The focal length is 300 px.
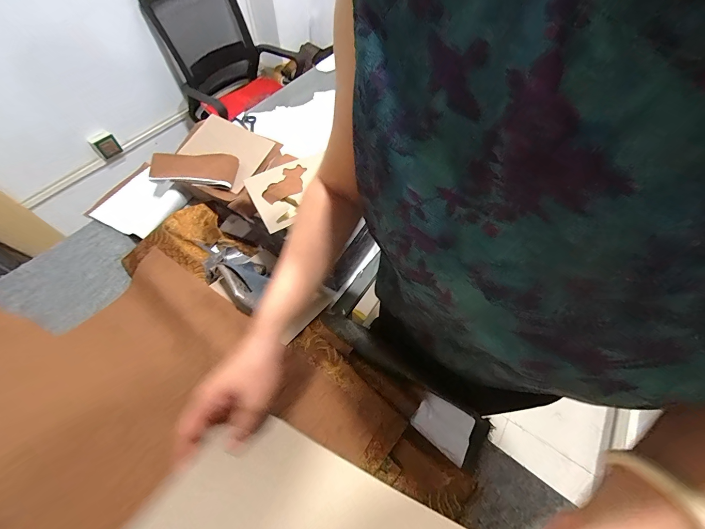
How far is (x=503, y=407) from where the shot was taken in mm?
558

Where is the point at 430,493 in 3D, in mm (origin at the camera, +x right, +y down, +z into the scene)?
(116, 341, 454)

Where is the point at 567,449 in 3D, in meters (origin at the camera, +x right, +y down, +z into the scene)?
(0.834, 0.714, 1.177)

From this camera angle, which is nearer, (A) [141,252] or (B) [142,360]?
(B) [142,360]

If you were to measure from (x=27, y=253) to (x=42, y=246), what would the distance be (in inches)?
1.95

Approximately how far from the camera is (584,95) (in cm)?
13.5

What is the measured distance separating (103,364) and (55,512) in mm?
233

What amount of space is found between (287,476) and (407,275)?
260mm

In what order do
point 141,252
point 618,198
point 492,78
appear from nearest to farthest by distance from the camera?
point 618,198
point 492,78
point 141,252

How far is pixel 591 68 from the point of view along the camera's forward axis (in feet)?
0.428

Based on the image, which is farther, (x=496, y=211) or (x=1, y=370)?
(x=1, y=370)

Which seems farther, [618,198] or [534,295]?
[534,295]

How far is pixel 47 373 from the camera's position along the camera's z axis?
0.552 m

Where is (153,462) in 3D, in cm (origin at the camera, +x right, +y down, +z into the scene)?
(-31.9, 31.7, 48.9)

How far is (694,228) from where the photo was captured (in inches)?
5.10

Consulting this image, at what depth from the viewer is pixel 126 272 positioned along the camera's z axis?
0.691 metres

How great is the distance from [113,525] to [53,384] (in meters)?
0.277

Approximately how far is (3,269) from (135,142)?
3.473 feet

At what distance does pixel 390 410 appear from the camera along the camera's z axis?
508 mm

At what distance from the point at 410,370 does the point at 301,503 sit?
0.328m

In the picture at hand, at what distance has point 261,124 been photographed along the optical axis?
44.19 inches

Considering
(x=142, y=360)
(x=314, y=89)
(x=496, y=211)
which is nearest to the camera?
(x=496, y=211)

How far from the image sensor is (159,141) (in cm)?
200.3
